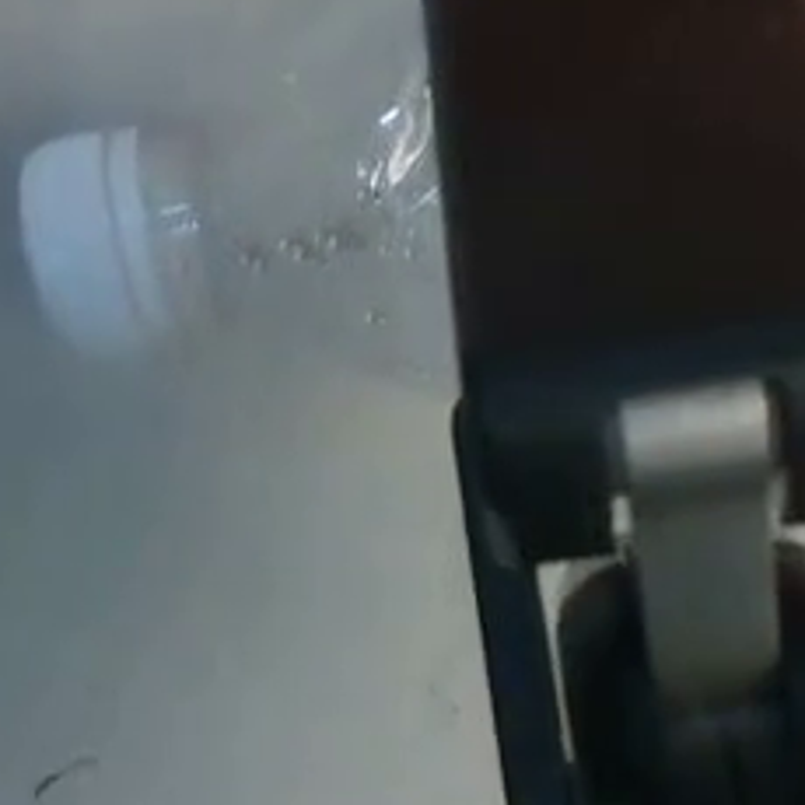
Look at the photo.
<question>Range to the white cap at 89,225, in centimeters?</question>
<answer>approximately 29.9 cm</answer>
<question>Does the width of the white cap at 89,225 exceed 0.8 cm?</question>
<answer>yep</answer>
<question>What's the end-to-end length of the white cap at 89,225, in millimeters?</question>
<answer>approximately 31 mm</answer>
